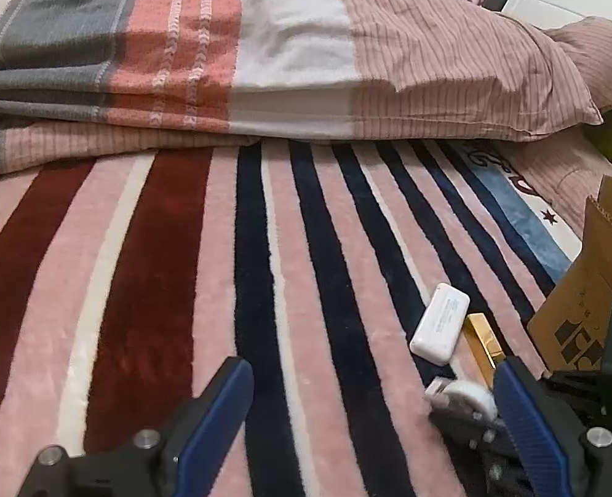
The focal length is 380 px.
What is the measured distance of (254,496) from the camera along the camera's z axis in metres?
0.186

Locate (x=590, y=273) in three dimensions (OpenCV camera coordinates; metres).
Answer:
(0.231, 0.019, 0.244)

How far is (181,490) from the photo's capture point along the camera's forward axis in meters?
0.066

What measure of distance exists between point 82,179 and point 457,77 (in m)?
0.511

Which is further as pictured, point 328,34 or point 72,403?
point 328,34

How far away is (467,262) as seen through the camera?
0.388 m

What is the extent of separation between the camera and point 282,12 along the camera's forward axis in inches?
17.41

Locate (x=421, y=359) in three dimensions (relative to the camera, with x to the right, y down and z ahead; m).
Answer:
(0.091, 0.090, 0.284)

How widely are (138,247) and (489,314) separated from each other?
1.102 ft

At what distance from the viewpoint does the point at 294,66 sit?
0.442m

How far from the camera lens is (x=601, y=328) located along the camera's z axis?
23.0 centimetres

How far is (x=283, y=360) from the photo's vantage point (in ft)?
0.866

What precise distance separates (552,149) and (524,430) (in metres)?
0.652

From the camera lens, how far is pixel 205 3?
0.424 meters

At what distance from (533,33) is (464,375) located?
0.597 meters

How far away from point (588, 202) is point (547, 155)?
42.9 cm

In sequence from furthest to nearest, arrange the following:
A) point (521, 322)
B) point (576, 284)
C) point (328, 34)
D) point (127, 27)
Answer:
1. point (328, 34)
2. point (127, 27)
3. point (521, 322)
4. point (576, 284)

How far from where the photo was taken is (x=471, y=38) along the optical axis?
0.494 meters

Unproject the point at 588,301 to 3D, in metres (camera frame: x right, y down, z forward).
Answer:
(0.232, 0.043, 0.247)

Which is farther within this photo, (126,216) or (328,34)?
(328,34)

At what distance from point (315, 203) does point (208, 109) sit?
0.179m

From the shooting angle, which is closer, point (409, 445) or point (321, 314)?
point (409, 445)

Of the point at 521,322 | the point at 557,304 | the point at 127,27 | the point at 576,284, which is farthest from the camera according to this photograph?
the point at 127,27
